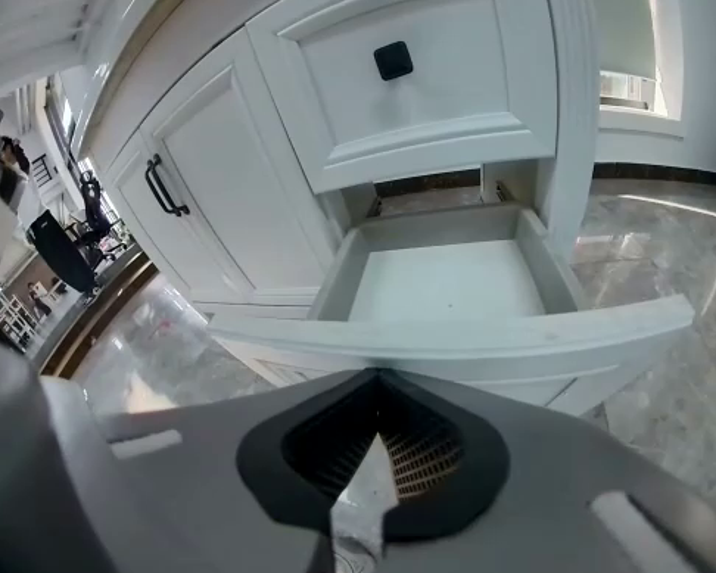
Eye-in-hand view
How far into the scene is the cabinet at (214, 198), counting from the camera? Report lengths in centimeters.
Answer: about 33.5 cm
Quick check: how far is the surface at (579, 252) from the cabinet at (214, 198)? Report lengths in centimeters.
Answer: about 101.1 cm
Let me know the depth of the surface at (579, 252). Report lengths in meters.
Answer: about 0.528 m
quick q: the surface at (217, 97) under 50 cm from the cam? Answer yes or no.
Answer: yes
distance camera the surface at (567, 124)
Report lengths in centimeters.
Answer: about 12.7 cm
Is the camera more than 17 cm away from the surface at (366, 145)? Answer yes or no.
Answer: yes
